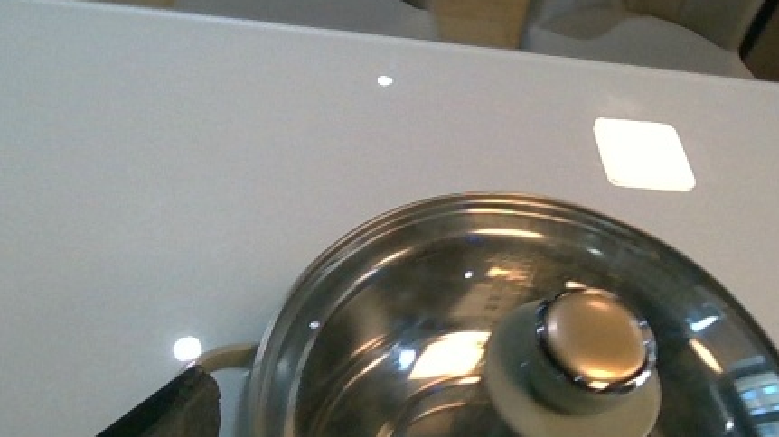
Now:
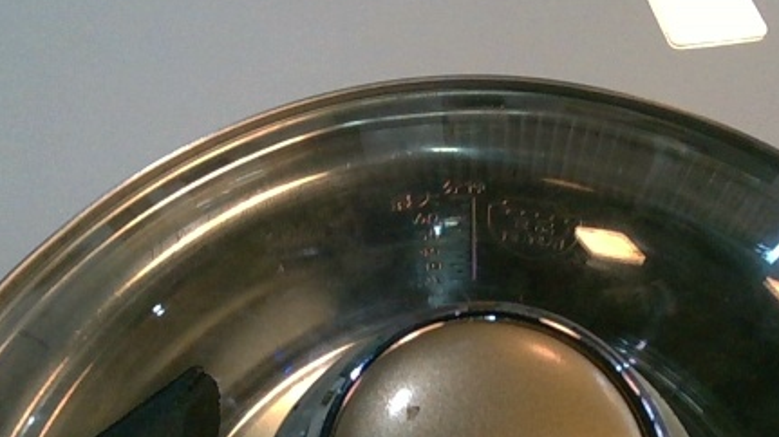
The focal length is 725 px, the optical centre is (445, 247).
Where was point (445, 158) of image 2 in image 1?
[524, 242]
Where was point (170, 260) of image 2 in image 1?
[384, 268]
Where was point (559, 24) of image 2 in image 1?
[559, 166]
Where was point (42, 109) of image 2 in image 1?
[191, 153]
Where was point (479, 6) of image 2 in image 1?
[506, 142]
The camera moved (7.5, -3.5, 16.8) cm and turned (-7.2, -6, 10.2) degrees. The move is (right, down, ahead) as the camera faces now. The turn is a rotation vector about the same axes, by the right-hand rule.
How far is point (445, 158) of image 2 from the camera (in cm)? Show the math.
Match in image 1: (524, 242)
Lens distortion: small
Corrected for the turn = (524, 242) rotated by (7.2, 6, -10.2) degrees = (592, 129)
Parallax in x = 592 - 445 = 147 px
Pixels from centre = 592 - 445 = 147 px
Depth = (focal length · move right - pixels from centre · move ahead) / parallax = (725 · 7.5 - 147 · 16.8) / 147 = (5437.5 - 2469.6) / 147 = 2967.9 / 147 = 20.2 cm
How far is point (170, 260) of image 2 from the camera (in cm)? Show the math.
Match in image 1: (384, 268)
Lens distortion: small
Corrected for the turn = (384, 268) rotated by (7.2, 6, -10.2) degrees = (456, 181)
Parallax in x = 456 - 170 = 286 px
Pixels from centre = 456 - 445 = 11 px
Depth = (focal length · move right - pixels from centre · move ahead) / parallax = (725 · 7.5 - 11 · 16.8) / 286 = (5437.5 - 184.8) / 286 = 5252.7 / 286 = 18.4 cm
